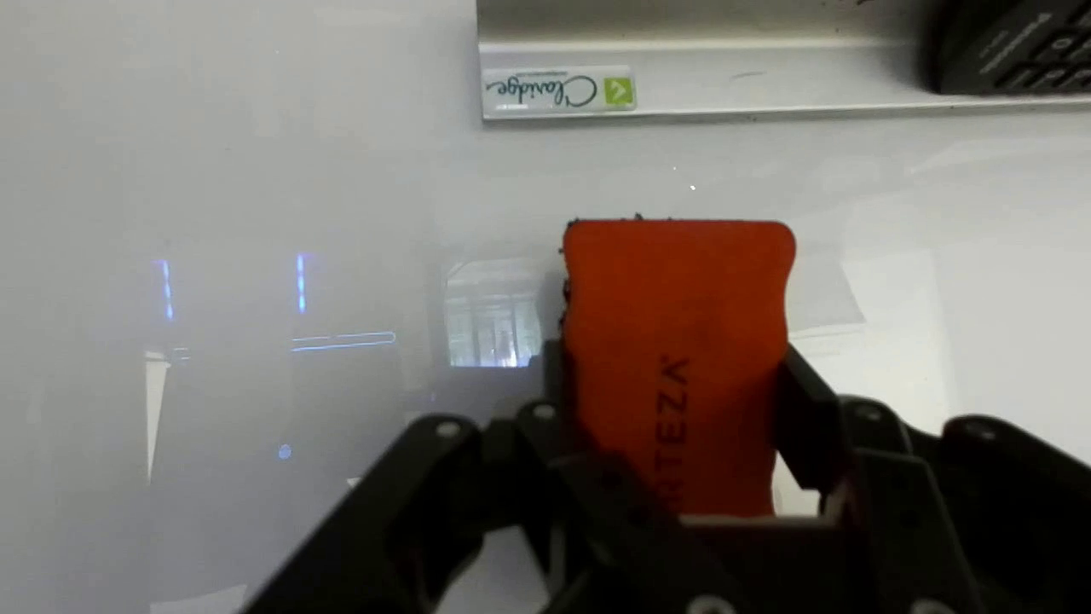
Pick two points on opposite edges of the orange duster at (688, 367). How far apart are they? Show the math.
Physical span ≈ 5.2 cm
Endpoints: (565, 363), (780, 370)
Span in the image = sqrt((780 - 565)^2 + (370 - 363)^2) = 215 px
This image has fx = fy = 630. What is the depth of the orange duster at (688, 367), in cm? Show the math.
Depth = focal length * physical span / span in the image = 630 * 5.2 / 215 = 15.2 cm
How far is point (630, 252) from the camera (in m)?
0.149
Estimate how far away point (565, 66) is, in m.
0.204
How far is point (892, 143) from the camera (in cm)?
22.4
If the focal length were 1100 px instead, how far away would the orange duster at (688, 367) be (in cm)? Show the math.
Depth = focal length * physical span / span in the image = 1100 * 5.2 / 215 = 26.6 cm
